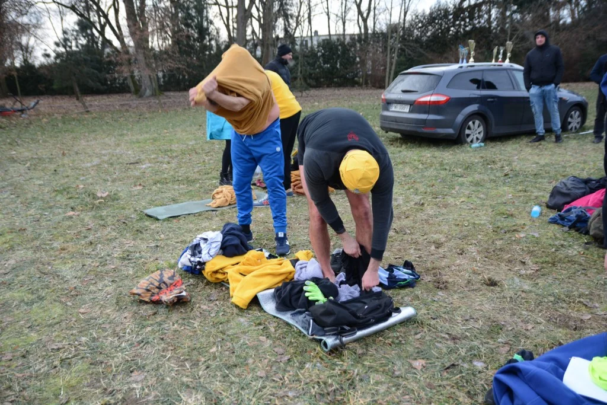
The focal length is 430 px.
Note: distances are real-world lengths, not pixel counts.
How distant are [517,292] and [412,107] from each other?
544 cm

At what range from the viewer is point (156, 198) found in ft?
19.3

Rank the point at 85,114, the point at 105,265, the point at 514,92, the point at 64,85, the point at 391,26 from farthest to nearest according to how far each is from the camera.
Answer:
the point at 391,26
the point at 64,85
the point at 85,114
the point at 514,92
the point at 105,265

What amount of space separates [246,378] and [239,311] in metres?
0.73

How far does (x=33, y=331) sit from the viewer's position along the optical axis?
2.91m

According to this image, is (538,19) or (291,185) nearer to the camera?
(291,185)

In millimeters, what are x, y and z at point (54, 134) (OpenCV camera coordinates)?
(-6625, -1796, 11375)

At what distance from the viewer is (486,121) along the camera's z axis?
27.5 feet

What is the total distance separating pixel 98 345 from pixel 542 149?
303 inches

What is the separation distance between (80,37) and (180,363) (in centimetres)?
2593

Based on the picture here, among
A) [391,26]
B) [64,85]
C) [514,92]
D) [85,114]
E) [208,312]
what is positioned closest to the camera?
[208,312]

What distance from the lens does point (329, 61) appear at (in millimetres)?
26594

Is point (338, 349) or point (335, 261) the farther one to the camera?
point (335, 261)

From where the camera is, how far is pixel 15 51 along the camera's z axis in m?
16.7

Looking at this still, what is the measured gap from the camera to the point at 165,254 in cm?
413

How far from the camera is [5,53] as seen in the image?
1462cm

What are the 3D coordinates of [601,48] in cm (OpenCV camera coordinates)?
(1412, -726, 2025)

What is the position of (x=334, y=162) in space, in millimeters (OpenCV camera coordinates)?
(186, -242, 2604)

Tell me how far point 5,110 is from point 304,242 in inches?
573

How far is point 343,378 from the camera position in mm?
2430

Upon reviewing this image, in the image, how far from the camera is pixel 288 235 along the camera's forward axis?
4.51m

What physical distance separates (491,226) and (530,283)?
124 centimetres

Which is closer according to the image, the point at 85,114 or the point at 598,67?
the point at 598,67
